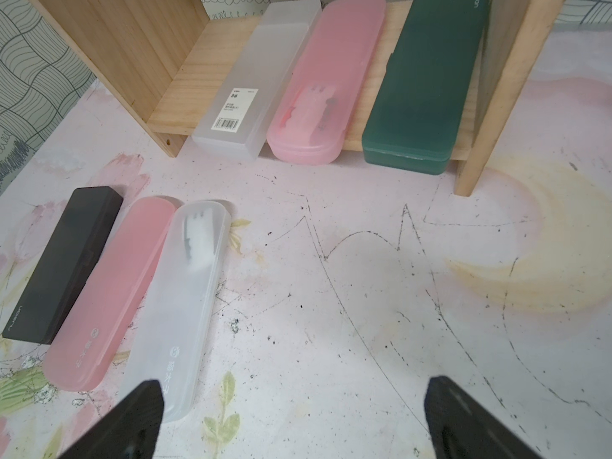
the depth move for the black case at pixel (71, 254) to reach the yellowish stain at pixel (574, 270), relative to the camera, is closer
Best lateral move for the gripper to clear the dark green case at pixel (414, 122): left.
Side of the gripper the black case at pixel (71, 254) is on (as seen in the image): left
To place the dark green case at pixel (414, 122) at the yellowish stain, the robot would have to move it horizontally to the right in the image.
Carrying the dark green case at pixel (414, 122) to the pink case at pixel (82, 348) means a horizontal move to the left in the frame.
